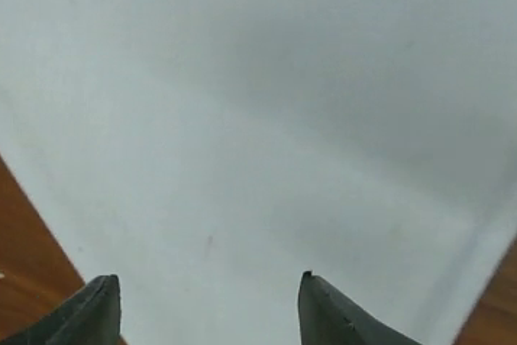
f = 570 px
Question: L/R offset to the cloth located at (288, 48) from the tips?
Answer: right: 2.6 centimetres

Question: In the direction the gripper is pointing, how far off is the cloth located at (288, 48)?
Answer: roughly 8.0 centimetres

